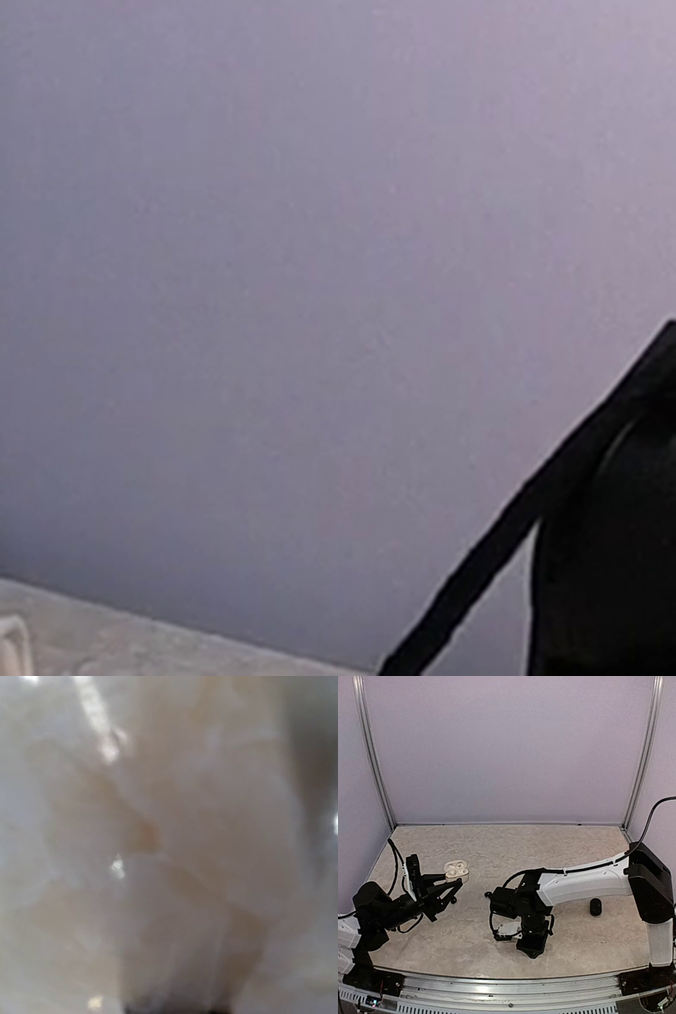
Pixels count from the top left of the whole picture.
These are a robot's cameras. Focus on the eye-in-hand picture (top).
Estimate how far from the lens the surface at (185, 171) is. 88.9 centimeters.
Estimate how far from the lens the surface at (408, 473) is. 85.2 centimeters.
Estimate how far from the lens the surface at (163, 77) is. 88.8 centimeters.
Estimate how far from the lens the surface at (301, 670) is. 77.7 centimeters.
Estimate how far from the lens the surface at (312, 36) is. 84.5 centimeters.
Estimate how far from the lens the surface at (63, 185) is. 92.7 centimeters.
